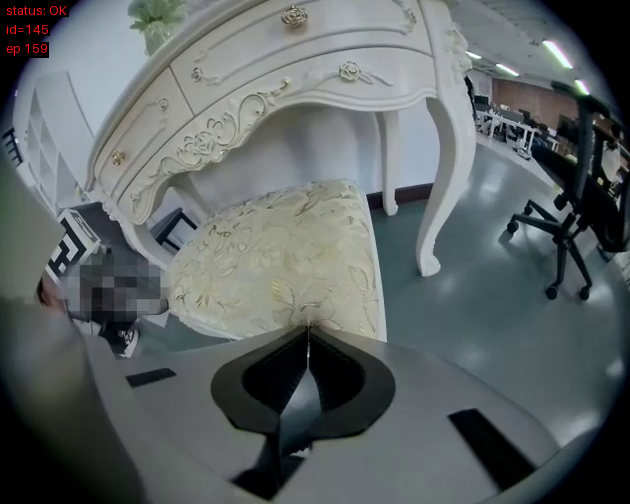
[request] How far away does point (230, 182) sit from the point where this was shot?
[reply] 24.8 inches.
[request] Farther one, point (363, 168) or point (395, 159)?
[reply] Point (363, 168) is deeper.
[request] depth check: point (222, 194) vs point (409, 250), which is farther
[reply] Farther: point (222, 194)
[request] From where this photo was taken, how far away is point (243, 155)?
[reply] Estimated at 21.6 inches.
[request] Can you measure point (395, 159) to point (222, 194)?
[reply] Close to 32.2 inches.
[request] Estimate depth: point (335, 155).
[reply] 23.3 inches, roughly.
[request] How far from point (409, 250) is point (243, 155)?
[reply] I'd say 32.7 inches.
